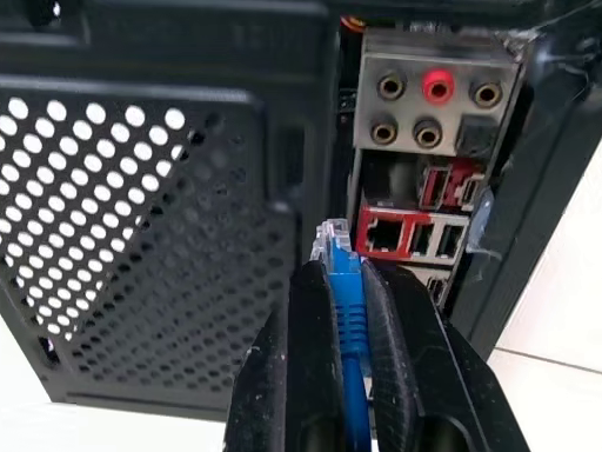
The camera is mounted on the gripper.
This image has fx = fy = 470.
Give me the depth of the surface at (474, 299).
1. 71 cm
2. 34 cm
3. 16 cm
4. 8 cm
3. 16 cm
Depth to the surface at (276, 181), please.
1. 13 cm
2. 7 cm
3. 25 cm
1. 13 cm
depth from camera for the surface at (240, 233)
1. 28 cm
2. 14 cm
2. 14 cm
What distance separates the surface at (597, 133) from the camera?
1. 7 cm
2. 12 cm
2. 12 cm
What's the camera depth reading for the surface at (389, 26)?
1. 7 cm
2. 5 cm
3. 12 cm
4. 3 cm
3. 12 cm
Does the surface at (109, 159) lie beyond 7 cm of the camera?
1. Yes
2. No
1. Yes
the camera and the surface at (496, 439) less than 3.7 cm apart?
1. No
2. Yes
1. No
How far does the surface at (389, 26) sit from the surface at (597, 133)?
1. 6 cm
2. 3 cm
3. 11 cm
1. 6 cm
